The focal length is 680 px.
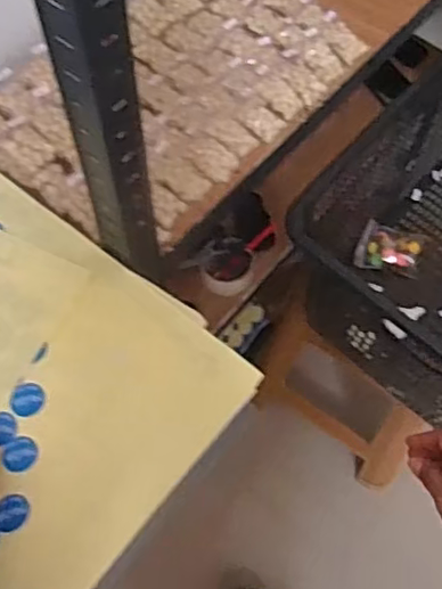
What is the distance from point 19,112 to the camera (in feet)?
2.422

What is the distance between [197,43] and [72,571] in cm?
58.8

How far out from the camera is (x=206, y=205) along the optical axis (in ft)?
2.353

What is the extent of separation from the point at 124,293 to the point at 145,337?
49 mm

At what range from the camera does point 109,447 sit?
590 mm

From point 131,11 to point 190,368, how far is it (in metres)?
0.450

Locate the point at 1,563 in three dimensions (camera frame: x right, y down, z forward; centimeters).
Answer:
(-16.6, 20.3, 54.6)

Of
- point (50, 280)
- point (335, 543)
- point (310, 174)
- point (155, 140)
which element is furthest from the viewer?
point (335, 543)

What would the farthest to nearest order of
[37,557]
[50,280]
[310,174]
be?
[310,174]
[50,280]
[37,557]

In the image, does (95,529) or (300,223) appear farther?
(300,223)

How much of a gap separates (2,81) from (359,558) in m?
1.118

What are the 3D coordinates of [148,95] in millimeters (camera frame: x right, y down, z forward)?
(-83, -232, 775)

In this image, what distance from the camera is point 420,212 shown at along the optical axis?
1144 mm

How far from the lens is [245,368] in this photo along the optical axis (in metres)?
0.606

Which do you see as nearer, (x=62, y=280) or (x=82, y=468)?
(x=82, y=468)

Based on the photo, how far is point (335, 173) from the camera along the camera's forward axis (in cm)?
110.5

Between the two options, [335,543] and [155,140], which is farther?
[335,543]

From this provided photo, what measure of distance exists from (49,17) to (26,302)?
11.82 inches

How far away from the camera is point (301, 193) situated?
108.6 cm

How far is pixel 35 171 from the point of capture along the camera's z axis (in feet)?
2.321

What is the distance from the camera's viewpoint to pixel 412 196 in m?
1.152

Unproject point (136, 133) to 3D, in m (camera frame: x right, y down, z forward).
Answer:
(-0.063, -0.121, 0.502)

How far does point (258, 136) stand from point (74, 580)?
46.8 cm
